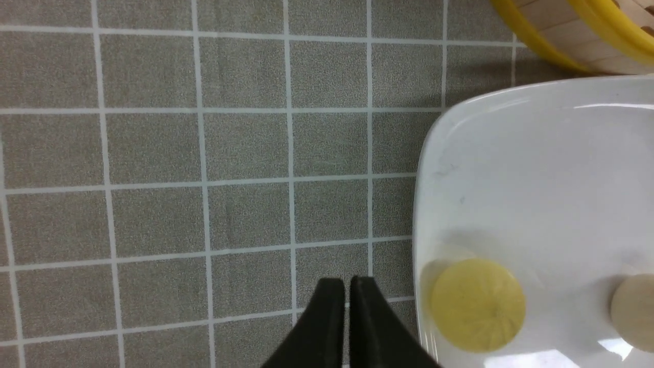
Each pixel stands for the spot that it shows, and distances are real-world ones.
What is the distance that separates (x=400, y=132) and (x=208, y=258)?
0.442ft

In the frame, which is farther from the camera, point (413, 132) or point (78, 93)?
point (413, 132)

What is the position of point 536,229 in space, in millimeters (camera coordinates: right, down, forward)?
(134, 26, 301)

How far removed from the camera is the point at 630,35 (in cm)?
23.5

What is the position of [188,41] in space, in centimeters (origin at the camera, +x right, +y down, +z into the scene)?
(-7.4, -7.8, 24.5)

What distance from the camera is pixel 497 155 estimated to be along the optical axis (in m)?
0.286

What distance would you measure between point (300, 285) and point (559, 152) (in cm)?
18.5

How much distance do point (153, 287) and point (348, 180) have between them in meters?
0.125

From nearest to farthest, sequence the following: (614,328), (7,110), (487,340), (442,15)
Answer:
(7,110) → (487,340) → (442,15) → (614,328)

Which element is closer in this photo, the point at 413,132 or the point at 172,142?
the point at 172,142

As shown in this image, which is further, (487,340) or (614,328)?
(614,328)

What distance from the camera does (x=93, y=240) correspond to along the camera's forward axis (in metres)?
0.244

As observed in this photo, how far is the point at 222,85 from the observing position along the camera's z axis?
0.824 feet

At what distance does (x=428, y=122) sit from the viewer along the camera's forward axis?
11.17 inches

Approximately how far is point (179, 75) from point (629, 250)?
0.313 metres

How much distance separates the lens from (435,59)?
0.280 meters

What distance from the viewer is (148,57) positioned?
0.241 m

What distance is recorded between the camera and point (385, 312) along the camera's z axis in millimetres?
95

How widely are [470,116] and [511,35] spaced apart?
6.8cm

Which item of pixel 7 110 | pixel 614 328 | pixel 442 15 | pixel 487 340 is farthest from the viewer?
pixel 614 328

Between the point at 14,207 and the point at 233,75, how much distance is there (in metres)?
0.129

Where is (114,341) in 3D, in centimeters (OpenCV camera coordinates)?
(-11.7, 8.3, 25.2)

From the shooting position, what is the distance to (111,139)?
241 mm
